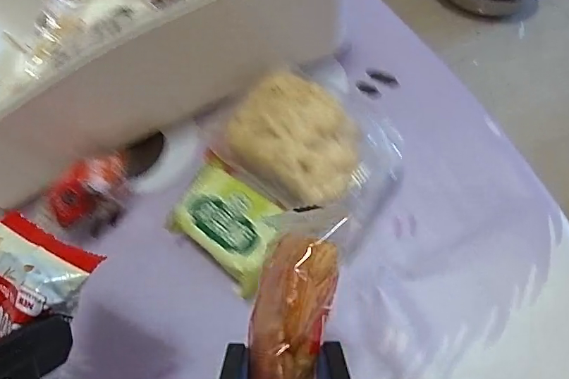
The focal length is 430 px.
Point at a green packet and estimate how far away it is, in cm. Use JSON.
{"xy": [219, 211], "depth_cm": 21.6}
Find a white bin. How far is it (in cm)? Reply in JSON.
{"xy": [271, 14], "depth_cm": 20.7}
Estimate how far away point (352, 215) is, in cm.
20.9
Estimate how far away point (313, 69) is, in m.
0.260
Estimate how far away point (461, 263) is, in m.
0.195
